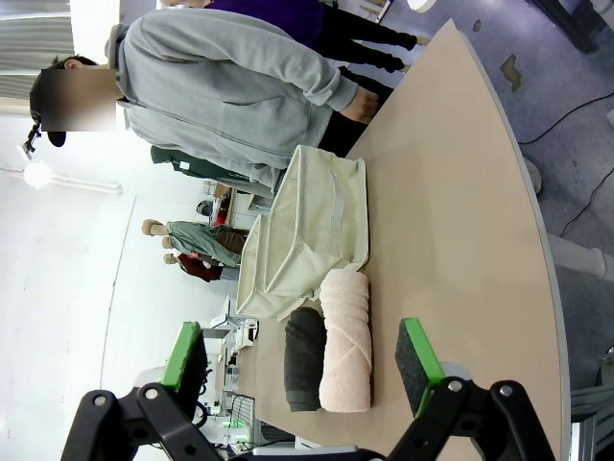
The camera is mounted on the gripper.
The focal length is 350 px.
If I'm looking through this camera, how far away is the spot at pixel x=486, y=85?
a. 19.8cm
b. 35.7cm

b

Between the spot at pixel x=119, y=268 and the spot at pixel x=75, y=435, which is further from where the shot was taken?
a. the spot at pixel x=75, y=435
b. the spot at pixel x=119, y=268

b

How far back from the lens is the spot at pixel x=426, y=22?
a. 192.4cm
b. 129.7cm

a

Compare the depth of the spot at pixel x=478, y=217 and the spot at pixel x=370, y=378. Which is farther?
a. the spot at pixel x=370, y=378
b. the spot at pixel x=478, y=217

a

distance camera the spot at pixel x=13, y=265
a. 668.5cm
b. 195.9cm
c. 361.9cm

c

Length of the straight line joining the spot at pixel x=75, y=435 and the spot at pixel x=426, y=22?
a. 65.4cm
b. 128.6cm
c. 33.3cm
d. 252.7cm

d

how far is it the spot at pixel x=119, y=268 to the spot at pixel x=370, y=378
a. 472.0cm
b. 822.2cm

a

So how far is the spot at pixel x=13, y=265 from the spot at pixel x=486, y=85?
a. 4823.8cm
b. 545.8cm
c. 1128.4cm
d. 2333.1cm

b

